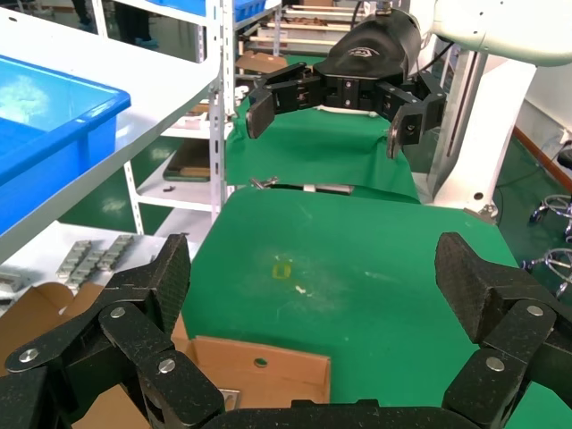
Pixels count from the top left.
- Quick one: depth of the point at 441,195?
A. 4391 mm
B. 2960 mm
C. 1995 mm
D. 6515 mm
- C. 1995 mm
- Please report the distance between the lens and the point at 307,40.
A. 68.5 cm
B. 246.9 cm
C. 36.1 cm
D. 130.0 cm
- B. 246.9 cm
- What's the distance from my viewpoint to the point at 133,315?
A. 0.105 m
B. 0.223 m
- A. 0.105 m
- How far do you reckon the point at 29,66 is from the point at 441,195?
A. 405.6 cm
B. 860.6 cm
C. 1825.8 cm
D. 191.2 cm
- D. 191.2 cm
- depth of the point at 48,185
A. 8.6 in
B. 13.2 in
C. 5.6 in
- B. 13.2 in
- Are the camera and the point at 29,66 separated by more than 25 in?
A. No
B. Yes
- A. No
